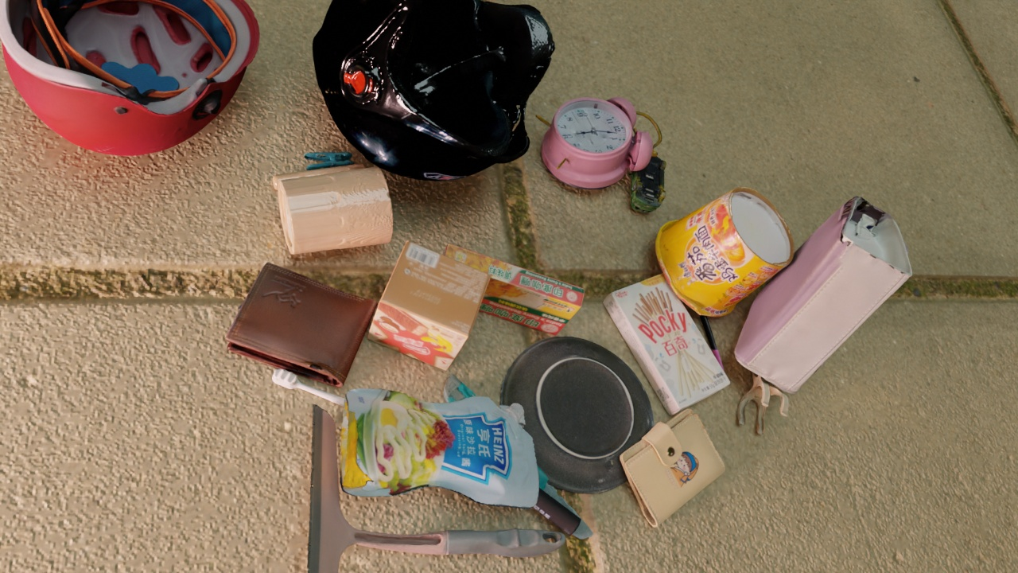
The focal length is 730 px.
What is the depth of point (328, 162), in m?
0.834
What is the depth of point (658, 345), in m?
0.849
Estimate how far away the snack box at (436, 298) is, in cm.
74.8
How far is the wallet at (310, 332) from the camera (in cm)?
73.5
